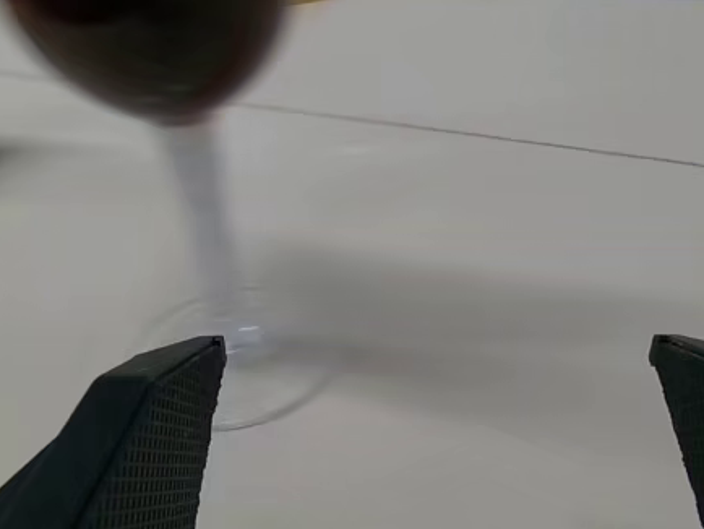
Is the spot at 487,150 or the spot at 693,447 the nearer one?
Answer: the spot at 693,447
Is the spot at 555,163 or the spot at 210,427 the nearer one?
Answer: the spot at 210,427
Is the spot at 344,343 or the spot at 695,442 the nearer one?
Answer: the spot at 695,442
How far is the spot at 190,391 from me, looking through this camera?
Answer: approx. 8.7 cm
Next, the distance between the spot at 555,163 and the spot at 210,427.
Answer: approx. 27.4 cm
